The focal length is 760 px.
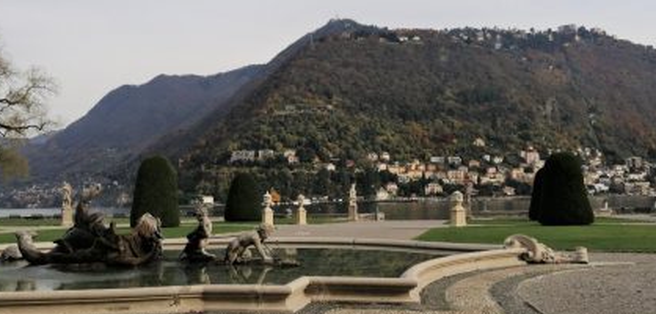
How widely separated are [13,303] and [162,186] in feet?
73.9

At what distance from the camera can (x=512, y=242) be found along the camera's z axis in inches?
699

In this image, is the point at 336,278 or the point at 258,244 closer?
the point at 336,278

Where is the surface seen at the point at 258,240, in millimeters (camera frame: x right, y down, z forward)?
(-1330, 1600, 14548)

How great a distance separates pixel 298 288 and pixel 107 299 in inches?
103

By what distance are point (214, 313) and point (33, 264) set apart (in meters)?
6.55

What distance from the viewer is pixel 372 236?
2603cm

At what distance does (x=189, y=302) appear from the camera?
10.5m

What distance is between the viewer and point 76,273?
13651 millimetres

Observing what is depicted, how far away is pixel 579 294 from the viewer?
12094mm

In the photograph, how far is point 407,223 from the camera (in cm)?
3685

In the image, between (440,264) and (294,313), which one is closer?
(294,313)

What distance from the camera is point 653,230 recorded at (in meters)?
27.4

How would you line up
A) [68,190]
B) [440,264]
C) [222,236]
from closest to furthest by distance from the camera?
1. [440,264]
2. [222,236]
3. [68,190]

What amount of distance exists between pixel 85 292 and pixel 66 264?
201 inches

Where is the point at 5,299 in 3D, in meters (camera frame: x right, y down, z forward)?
(-4.29, 1.89, 10.15)

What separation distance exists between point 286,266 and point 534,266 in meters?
5.75

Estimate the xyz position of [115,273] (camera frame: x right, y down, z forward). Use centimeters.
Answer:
(-380, 209, 1362)

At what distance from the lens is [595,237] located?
23525 mm

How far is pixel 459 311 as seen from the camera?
34.4 ft

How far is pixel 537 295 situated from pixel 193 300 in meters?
5.34

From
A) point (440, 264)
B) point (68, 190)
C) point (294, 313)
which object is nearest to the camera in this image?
point (294, 313)

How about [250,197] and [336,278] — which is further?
[250,197]
